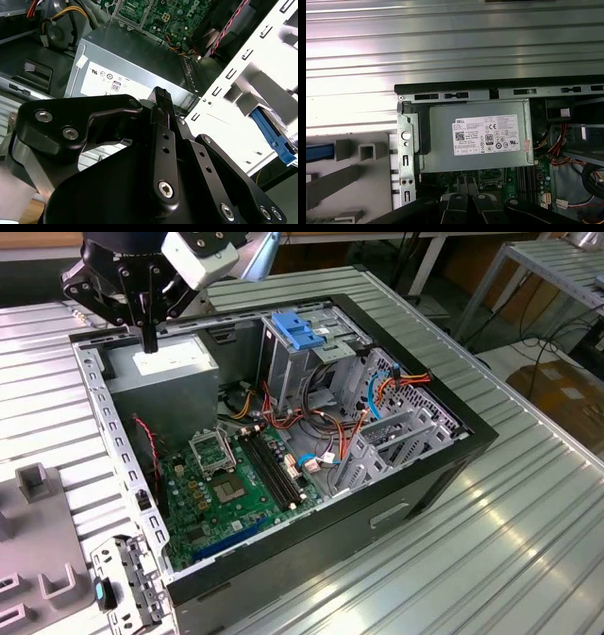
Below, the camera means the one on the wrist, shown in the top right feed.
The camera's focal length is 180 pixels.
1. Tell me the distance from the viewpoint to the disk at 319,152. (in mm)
Around 293 mm.
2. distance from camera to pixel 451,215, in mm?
It's about 88 mm away.
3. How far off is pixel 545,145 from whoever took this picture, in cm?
It's roughly 35.1 cm from the lens.
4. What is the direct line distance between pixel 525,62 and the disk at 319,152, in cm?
Approximately 41.5 cm.
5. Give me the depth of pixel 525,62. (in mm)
About 385 mm from the camera.
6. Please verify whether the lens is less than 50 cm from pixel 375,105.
Yes
